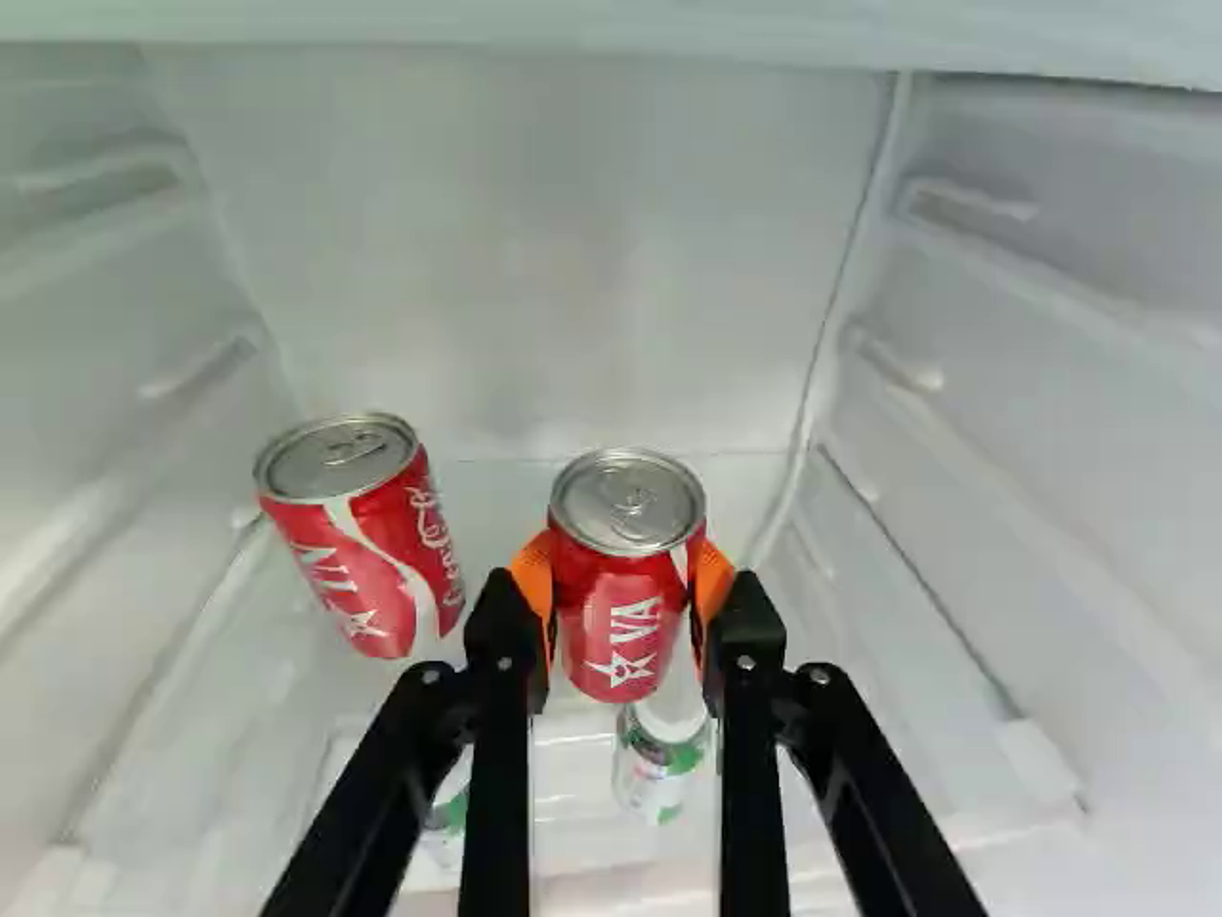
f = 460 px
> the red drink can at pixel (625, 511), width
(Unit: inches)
It measures about 2.0 in.
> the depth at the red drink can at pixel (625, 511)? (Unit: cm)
About 16.8 cm from the camera.
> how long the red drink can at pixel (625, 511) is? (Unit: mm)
Approximately 112 mm.
